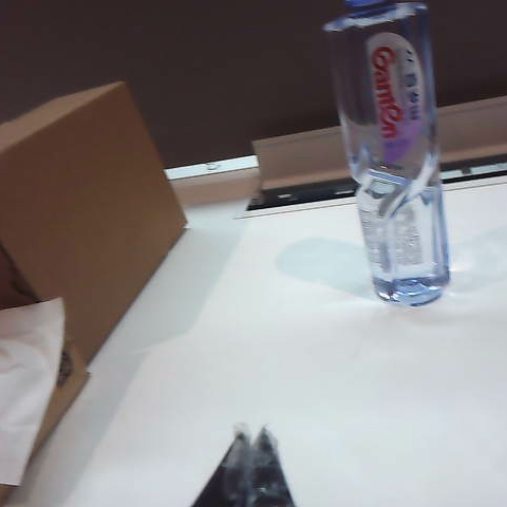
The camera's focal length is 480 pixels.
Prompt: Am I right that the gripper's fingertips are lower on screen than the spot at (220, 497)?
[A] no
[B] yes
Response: [A] no

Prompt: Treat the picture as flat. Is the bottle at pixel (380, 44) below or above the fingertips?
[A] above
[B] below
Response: [A] above

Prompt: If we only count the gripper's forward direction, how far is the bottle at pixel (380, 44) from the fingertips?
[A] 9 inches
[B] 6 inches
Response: [A] 9 inches

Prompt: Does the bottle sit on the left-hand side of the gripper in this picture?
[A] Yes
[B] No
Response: [B] No

